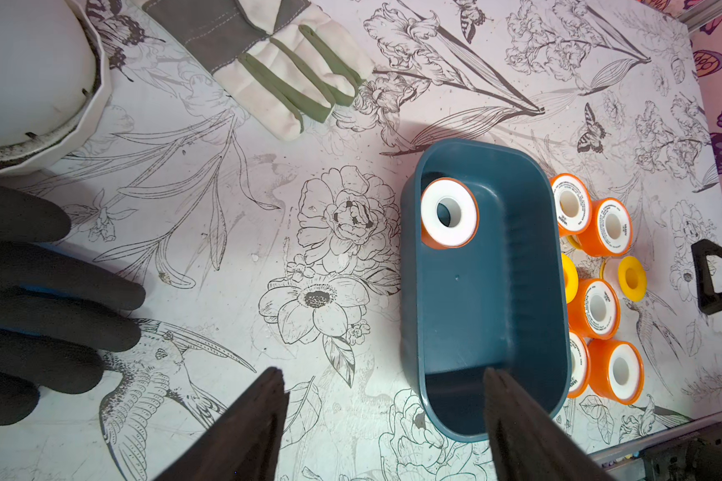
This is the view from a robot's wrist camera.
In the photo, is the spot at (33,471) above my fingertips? No.
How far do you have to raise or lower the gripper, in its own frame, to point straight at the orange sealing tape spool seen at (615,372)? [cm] down: 23.9
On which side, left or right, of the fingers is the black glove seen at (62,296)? left
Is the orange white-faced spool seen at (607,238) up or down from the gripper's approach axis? down
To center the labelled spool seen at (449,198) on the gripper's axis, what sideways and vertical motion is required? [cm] right: 6.7 / down: 2.6
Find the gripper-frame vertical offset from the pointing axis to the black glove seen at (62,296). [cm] down: 4.3
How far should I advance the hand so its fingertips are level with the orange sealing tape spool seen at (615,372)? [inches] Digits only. 7.3
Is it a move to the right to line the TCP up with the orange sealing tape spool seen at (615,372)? Yes.
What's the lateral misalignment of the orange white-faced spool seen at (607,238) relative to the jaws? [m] right: 0.274
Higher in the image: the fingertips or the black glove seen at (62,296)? The black glove seen at (62,296).
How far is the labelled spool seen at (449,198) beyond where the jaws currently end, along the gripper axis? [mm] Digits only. 225
